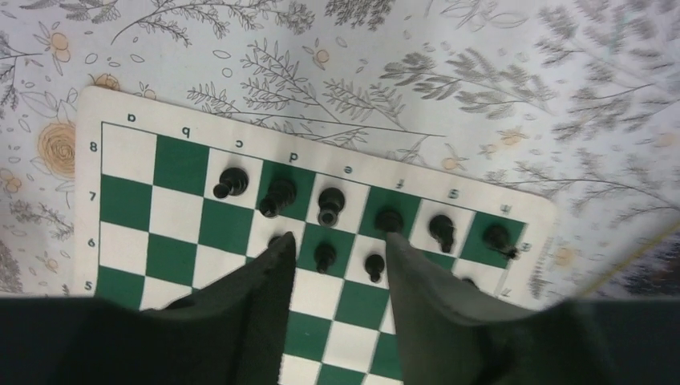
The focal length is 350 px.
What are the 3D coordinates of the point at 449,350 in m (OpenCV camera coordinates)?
(0.019, 0.028, 0.062)

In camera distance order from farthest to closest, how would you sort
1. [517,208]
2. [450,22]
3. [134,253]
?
1. [134,253]
2. [517,208]
3. [450,22]

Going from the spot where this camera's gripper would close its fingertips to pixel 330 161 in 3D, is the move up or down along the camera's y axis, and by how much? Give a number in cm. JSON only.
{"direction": "up", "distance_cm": 4.2}

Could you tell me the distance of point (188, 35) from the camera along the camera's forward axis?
0.22 meters

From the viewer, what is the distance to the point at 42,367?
0.03 meters

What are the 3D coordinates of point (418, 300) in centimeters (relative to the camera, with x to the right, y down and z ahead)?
(1.9, 2.6, 8.7)

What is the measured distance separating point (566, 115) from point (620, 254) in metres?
0.11

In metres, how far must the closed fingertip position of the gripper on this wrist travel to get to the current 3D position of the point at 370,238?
0.10

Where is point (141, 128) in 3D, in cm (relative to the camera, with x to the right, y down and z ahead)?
(-13.6, -4.6, 23.2)

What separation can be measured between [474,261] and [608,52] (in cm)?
15.4

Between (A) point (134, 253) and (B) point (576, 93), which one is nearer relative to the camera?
(B) point (576, 93)

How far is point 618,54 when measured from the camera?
8.18 inches

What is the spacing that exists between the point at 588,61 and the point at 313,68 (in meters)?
0.17

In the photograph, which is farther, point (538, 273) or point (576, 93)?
point (538, 273)

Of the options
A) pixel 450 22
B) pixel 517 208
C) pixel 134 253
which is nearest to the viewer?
pixel 450 22

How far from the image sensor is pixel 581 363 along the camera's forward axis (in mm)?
33

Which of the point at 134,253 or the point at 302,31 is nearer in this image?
the point at 302,31

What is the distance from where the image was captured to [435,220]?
23.7cm

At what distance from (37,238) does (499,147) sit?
1.125 feet

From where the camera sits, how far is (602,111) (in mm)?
217

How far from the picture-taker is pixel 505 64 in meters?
0.21

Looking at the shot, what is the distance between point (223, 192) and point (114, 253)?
11.9 cm

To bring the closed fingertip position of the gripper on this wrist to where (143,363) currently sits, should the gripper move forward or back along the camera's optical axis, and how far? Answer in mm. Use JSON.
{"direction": "back", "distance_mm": 107}

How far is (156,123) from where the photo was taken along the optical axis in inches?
9.07

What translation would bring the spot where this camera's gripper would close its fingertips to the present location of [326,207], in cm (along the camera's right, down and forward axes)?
(-0.9, -1.2, 6.2)

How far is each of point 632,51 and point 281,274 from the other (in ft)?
0.80

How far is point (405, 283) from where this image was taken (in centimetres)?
10.3
